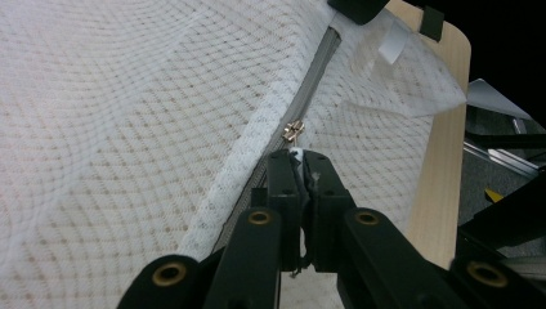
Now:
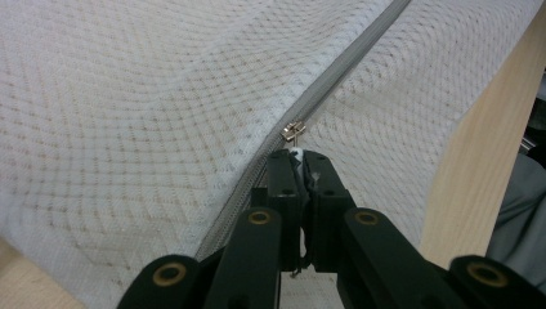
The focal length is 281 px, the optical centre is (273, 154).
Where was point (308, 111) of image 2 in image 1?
moved
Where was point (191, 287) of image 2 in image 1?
on the gripper
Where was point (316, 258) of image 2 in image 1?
on the gripper
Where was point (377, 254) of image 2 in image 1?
on the gripper
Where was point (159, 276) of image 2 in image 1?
on the gripper
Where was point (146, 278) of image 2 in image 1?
on the gripper
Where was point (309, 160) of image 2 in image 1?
on the gripper
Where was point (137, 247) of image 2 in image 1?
out of view
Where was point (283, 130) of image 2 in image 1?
moved
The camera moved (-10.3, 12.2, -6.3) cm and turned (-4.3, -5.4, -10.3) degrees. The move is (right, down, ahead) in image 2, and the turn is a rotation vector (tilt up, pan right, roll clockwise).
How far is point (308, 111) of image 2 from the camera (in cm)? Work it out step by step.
In image 1: it moved, so can't triangulate
Estimated depth ≈ 14.1 cm
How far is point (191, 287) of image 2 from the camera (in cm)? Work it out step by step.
In image 1: it moves with the camera, so can't triangulate
Estimated depth ≈ 5.4 cm
